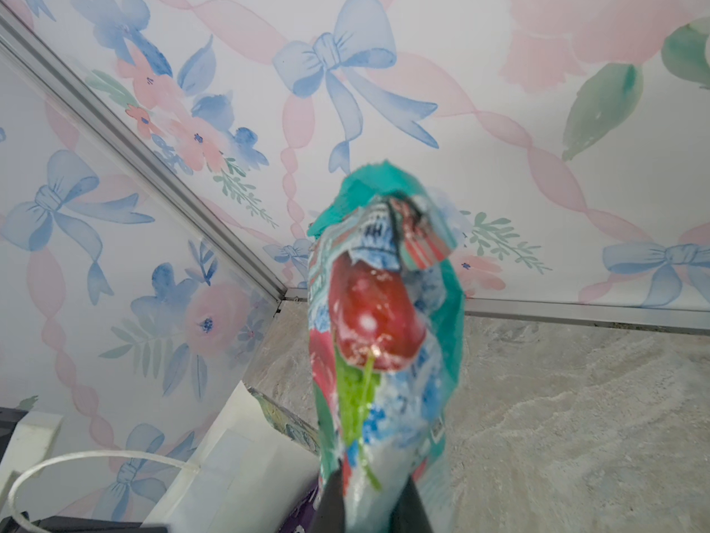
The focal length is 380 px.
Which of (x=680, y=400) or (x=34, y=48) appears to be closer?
(x=680, y=400)

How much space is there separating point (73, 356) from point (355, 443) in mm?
647

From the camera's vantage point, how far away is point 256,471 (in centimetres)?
34.7

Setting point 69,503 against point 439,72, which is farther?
point 69,503

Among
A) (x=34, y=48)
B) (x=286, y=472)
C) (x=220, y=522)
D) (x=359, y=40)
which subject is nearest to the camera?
(x=220, y=522)

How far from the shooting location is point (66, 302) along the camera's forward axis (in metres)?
0.562

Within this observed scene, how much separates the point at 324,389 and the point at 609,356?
0.463 m

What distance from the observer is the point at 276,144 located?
50.8 centimetres

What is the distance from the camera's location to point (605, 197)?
36.9 cm

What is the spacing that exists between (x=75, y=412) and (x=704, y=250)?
81.6 cm

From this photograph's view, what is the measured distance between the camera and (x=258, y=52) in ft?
1.347

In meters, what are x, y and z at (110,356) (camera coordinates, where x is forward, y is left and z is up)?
(0.604, 0.379, -0.131)

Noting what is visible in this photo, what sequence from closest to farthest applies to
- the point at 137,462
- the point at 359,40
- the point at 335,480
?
the point at 335,480 → the point at 359,40 → the point at 137,462

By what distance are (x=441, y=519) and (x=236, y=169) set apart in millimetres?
563

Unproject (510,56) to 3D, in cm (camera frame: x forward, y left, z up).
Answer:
(31.2, -13.0, 16.3)

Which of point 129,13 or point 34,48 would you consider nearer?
point 129,13

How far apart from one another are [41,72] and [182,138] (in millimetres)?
181

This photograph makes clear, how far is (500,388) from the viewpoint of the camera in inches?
18.42

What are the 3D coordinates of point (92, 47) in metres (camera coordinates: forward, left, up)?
(0.502, 0.329, 0.258)

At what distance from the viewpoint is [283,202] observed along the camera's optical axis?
0.601 metres

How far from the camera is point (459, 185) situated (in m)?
0.434

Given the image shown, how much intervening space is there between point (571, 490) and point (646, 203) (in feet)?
0.927

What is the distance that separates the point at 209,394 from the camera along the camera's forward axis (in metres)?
0.738
